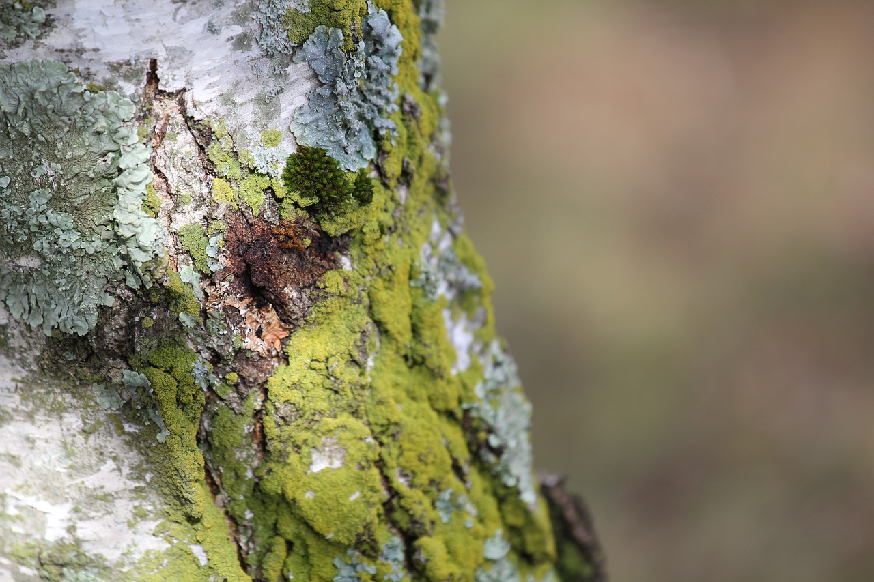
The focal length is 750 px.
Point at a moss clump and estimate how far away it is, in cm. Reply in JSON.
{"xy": [324, 183], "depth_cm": 18.7}
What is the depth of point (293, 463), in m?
0.192
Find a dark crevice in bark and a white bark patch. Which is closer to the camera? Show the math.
Dark crevice in bark: at (217, 488), depth: about 19.4 cm
White bark patch: at (461, 338), depth: about 22.9 cm
Depths: 19.4 < 22.9
Closer to the camera: dark crevice in bark
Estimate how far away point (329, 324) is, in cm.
19.6
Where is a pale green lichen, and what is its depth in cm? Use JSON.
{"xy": [506, 422], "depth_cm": 23.5}
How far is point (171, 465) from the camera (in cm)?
18.6
